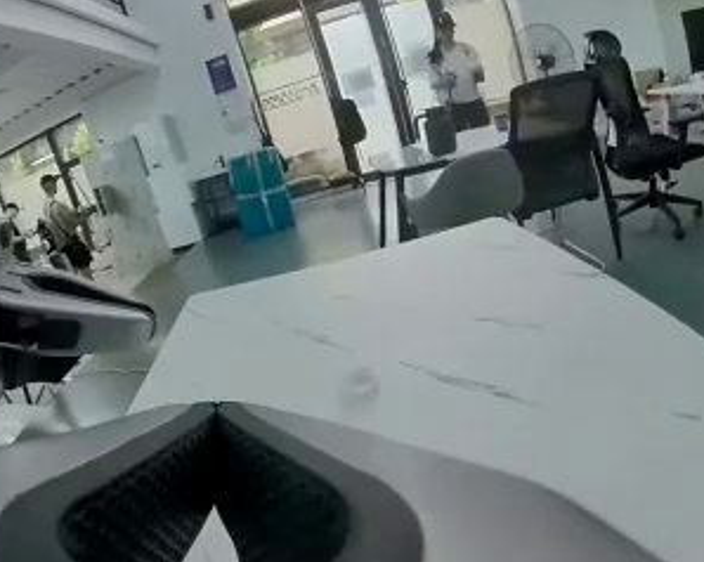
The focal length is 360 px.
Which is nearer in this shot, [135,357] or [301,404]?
[301,404]

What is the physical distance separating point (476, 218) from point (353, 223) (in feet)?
7.124

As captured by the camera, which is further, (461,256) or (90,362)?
(90,362)

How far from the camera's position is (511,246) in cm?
67.4

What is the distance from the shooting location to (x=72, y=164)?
13.338 feet

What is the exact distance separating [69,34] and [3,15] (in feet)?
2.582

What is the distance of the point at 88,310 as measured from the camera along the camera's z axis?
0.170m

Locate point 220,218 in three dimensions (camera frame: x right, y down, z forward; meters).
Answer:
(-1.755, -0.850, 4.591)

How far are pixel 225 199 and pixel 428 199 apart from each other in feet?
12.261

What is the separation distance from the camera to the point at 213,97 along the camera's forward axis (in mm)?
3967

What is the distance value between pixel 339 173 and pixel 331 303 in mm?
4295

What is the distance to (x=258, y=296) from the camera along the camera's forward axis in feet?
2.295

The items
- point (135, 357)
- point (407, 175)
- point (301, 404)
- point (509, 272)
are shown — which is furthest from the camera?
point (135, 357)

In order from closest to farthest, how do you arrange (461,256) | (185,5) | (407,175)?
(461,256)
(407,175)
(185,5)

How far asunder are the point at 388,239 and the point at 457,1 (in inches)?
142.09

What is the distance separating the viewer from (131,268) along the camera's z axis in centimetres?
423.5

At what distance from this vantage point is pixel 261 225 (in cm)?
382.9

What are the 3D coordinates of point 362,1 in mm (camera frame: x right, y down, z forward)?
(372, -3442, 3836)

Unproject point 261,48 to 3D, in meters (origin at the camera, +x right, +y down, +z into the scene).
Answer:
(-0.979, -2.943, 3.868)

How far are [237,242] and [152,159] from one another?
159.7 centimetres

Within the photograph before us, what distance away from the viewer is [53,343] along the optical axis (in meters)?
0.156

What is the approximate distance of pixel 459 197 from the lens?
1367 mm

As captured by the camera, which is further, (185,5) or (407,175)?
(185,5)
